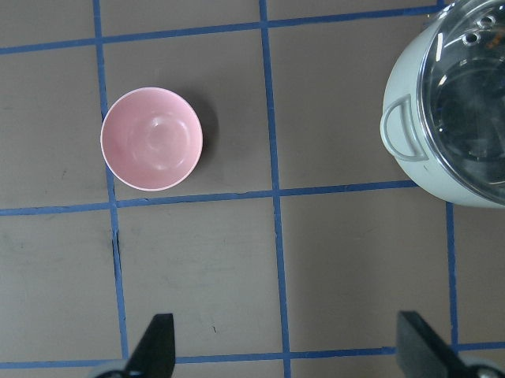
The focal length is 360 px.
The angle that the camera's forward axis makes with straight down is 5°.
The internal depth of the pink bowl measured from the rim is 0.049 m.
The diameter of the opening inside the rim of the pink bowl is 0.125 m.
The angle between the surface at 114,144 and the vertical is 19°.
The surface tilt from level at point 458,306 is 0°.
